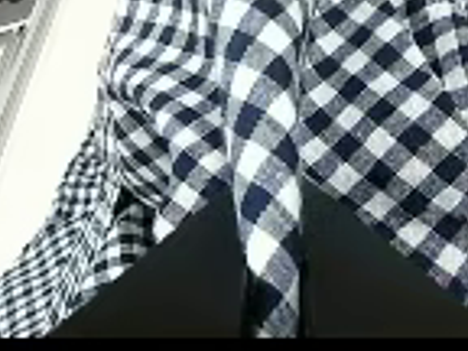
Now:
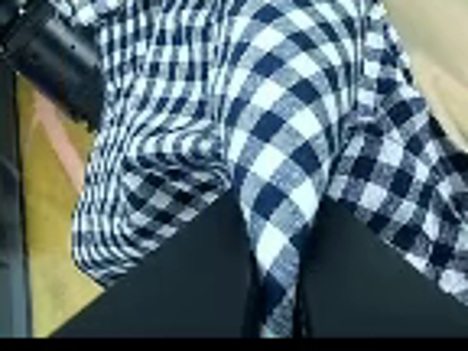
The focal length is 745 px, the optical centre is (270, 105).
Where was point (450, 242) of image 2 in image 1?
moved
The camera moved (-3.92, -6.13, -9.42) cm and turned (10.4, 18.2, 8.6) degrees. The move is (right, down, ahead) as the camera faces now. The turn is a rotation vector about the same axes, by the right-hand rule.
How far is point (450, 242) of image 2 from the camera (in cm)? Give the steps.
In image 1: it moved, so can't triangulate
Depth by eye ~ 15.3 cm
